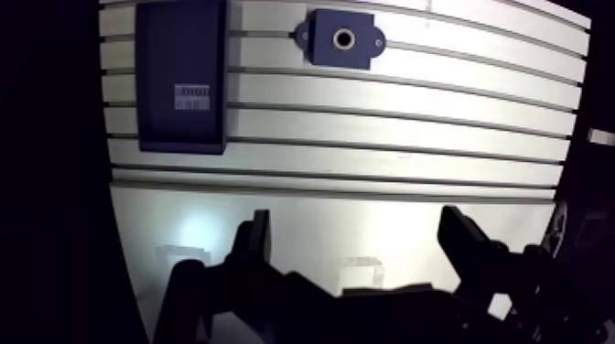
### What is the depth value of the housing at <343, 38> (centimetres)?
About 42cm.

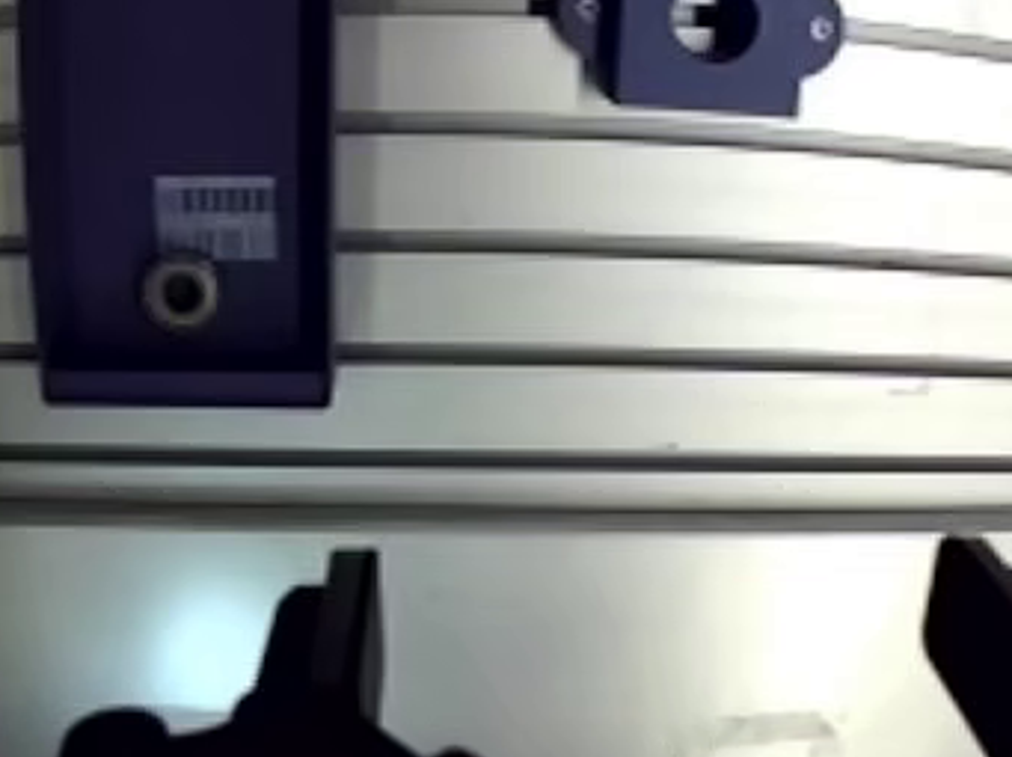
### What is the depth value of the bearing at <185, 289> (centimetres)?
About 47cm.

